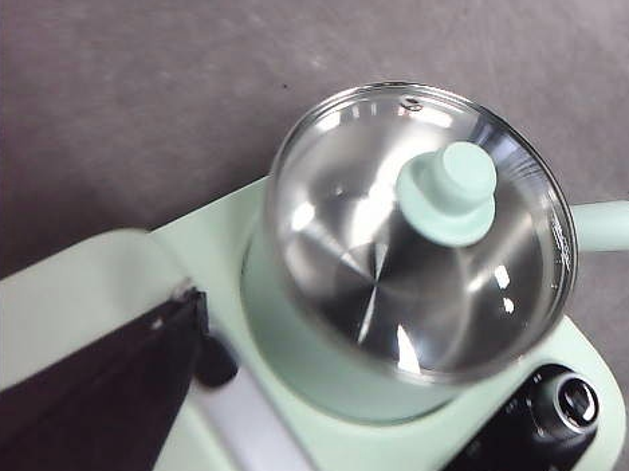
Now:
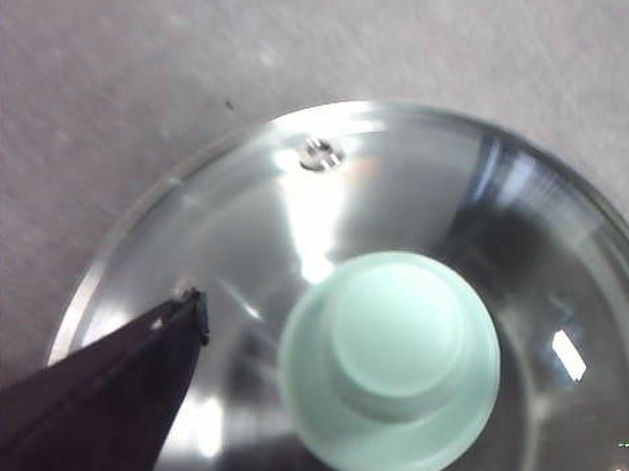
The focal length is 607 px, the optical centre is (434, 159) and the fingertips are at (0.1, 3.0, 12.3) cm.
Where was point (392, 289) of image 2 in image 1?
[467, 151]
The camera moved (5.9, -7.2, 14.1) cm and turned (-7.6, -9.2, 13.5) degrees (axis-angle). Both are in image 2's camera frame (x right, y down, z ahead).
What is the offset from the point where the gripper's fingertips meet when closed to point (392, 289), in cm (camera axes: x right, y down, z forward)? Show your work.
Match in image 1: (467, 151)
Lens distortion: small
Corrected for the turn = (467, 151) rotated by (7.6, 9.2, -13.5) degrees = (554, 50)
Shift in y = 50 - 289 = -239 px
Pixels from centre = 50 - 159 = -109 px
Depth = (focal length * move down - pixels from centre * move ahead) / shift = (607 * (-7.2) - (-109) * 14.1) / (-239) = (-4370.4 - (-1536.9)) / (-239) = -2833.5 / (-239) = 11.9 cm
Right of the camera = (x - centre x) * depth / focal length = (392 - 434) * 11.9 / 607 = -0.8 cm
Down from the camera = (y - centre y) * depth / focal length = (289 - 159) * 11.9 / 607 = 2.5 cm
Offset = (right, down, depth) - fingertips = (-0.8, 2.5, 11.9) - (0.1, 3.0, 12.3) = (-0.9, -0.5, -0.4) cm
If I closed now, would that point be between the fingertips? yes
